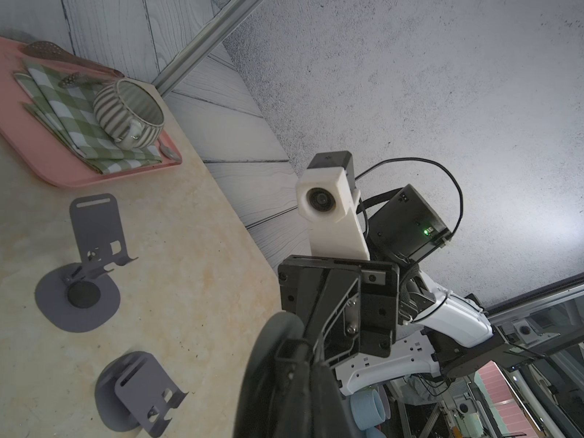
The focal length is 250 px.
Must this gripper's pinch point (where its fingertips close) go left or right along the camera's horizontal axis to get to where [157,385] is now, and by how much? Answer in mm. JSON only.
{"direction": "left", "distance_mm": 185}

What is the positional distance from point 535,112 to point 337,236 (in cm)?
69.2

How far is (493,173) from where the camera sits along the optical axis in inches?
23.57

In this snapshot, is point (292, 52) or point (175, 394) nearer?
point (175, 394)

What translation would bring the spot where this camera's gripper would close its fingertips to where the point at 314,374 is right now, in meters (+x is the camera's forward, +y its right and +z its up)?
(-0.011, 0.002, 0.006)

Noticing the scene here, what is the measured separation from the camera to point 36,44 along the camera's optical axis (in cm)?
42.1

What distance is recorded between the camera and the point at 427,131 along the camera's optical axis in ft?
2.011

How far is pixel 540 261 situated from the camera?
621 mm

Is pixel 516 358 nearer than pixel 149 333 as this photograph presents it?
No

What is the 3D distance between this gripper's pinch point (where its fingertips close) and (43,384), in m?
0.329

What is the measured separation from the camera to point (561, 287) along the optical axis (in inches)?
24.29

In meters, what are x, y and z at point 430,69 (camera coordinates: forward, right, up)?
(0.580, 0.329, 0.329)

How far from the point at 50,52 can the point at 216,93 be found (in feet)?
1.101

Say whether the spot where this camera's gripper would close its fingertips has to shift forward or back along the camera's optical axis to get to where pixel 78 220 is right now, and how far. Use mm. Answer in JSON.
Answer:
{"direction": "forward", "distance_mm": 179}

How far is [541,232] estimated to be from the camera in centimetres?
60.3

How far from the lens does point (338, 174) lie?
142 millimetres

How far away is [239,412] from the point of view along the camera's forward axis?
0.266ft

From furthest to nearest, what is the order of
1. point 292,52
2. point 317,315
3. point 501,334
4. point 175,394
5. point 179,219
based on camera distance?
point 292,52, point 179,219, point 501,334, point 175,394, point 317,315

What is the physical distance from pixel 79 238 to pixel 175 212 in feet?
0.872

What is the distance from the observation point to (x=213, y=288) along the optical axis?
0.527 meters

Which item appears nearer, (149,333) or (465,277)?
(149,333)

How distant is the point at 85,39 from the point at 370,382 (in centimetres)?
78.5

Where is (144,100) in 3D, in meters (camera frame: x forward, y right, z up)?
(0.487, -0.273, 0.206)

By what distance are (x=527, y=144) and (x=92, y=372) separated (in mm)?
911

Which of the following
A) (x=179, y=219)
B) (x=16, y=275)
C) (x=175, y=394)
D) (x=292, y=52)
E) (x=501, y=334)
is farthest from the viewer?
(x=292, y=52)

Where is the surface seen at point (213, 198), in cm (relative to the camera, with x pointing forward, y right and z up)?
(68.8, -21.1, 4.9)

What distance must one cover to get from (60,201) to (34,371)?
8.04 inches
